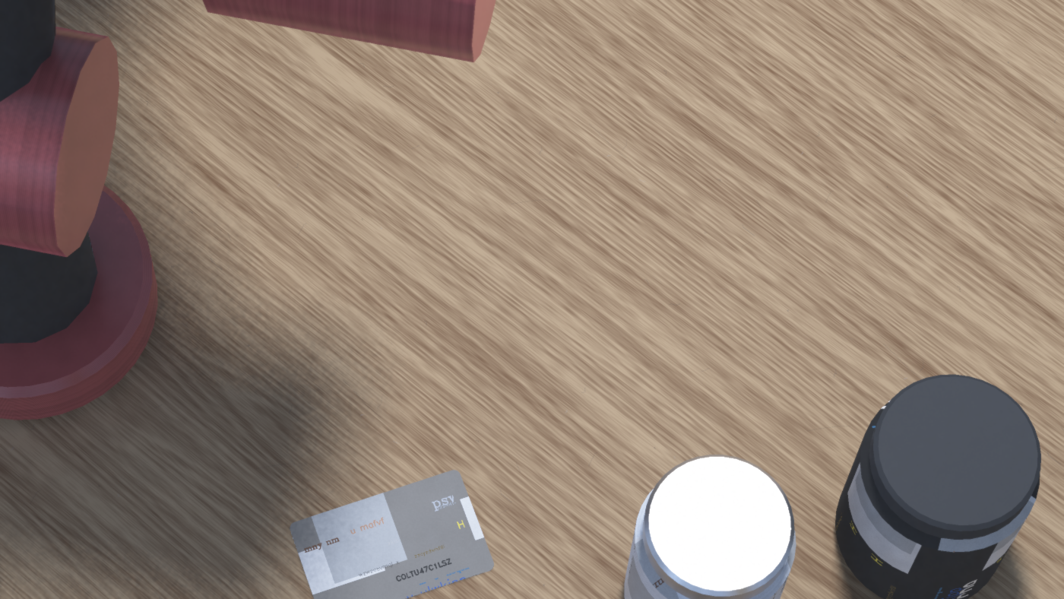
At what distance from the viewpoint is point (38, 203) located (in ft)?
3.560

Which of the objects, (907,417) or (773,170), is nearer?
(907,417)

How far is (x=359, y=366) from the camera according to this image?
128.5cm

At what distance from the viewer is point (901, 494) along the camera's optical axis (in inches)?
45.32

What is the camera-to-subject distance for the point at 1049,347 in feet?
4.270

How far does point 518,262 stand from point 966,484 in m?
0.272

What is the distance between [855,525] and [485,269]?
234mm

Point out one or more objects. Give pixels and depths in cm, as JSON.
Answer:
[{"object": "jar", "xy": [938, 489], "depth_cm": 115.3}]

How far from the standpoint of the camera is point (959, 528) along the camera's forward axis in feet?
3.761

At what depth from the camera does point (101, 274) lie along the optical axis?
126.3 cm

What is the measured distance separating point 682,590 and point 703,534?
1.03 inches

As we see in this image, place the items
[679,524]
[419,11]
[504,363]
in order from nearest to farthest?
[419,11] < [679,524] < [504,363]

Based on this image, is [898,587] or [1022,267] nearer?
[898,587]

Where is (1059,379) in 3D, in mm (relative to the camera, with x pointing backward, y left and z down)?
(-1294, -261, 40)

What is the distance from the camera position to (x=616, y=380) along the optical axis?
1.286m

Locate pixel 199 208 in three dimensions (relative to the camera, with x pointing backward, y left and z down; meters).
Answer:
(-1.319, 0.168, -0.046)

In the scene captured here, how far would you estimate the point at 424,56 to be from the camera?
1.360 metres

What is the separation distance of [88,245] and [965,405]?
41.4 centimetres
